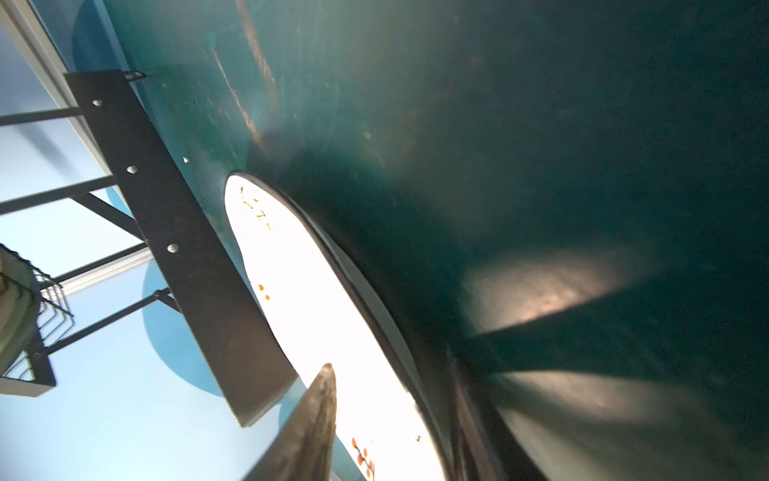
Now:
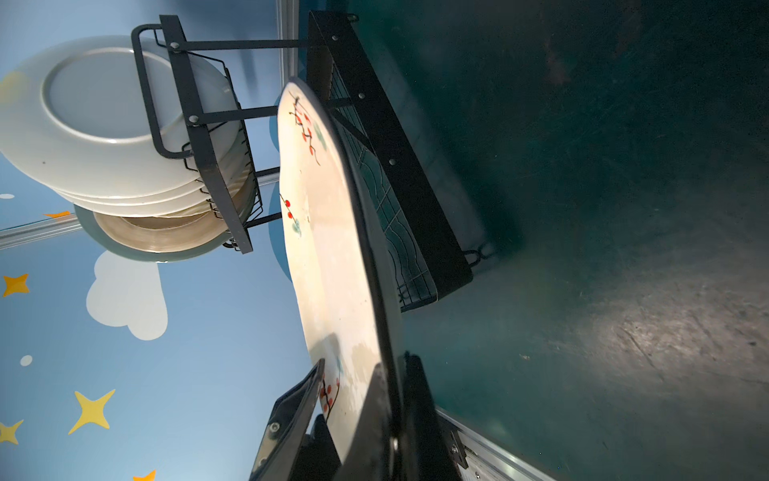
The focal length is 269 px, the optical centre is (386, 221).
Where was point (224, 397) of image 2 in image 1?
out of view
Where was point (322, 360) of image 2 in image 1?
out of view
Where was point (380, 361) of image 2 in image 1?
moved
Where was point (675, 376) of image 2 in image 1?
out of view
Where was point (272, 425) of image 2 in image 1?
out of view
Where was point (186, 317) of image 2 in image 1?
out of view
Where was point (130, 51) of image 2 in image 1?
out of view
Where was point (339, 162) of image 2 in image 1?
moved
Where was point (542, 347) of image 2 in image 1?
hidden
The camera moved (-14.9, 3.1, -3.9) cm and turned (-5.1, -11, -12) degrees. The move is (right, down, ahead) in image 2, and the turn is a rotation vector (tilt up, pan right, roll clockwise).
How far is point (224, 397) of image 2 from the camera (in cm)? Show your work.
In image 1: out of view, so can't triangulate
Depth by eye ≈ 73.2 cm
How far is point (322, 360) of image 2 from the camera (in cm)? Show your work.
In image 1: out of view, so can't triangulate
Depth by eye ≈ 17.2 cm
